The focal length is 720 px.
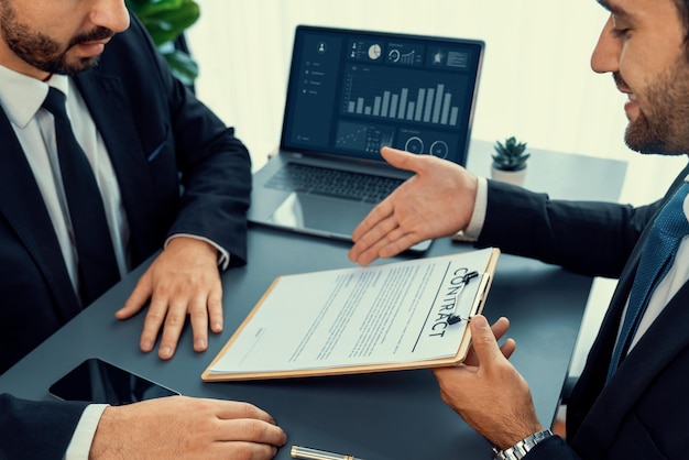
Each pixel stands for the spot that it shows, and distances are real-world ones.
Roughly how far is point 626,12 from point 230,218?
31.8 inches

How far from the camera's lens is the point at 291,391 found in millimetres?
1055

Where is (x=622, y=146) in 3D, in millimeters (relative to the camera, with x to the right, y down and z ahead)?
(933, -279, 2430)

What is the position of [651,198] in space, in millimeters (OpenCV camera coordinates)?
(1043, -107, 2463)

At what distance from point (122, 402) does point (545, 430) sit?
23.3 inches

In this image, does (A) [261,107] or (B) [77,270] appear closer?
(B) [77,270]

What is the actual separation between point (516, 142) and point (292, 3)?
5.18 ft

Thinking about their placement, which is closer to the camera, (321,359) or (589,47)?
(321,359)

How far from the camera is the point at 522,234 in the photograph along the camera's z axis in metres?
1.33

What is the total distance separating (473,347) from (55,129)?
87cm

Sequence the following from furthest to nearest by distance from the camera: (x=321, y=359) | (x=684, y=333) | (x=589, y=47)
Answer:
(x=589, y=47) → (x=321, y=359) → (x=684, y=333)

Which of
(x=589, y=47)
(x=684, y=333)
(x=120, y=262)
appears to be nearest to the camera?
(x=684, y=333)

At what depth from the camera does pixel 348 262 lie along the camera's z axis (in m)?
1.35

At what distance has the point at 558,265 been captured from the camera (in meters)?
1.33

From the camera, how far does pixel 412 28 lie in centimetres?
263

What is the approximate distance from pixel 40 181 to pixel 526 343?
0.93m

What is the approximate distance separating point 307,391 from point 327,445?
0.11 m

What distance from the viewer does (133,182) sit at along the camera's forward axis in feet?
5.09

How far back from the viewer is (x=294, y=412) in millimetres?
1021

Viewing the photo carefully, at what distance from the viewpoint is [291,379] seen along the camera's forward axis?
3.52ft

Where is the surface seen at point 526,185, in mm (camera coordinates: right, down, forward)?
(408, -100, 1623)

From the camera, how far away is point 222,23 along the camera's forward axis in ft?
10.1
